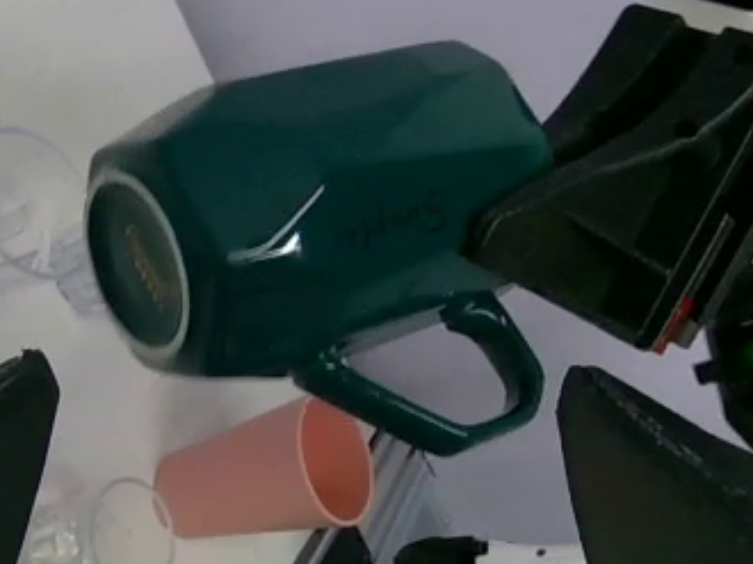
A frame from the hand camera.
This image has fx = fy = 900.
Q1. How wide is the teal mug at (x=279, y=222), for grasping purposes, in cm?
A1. 9.2 centimetres

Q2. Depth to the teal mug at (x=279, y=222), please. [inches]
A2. 7.5 inches

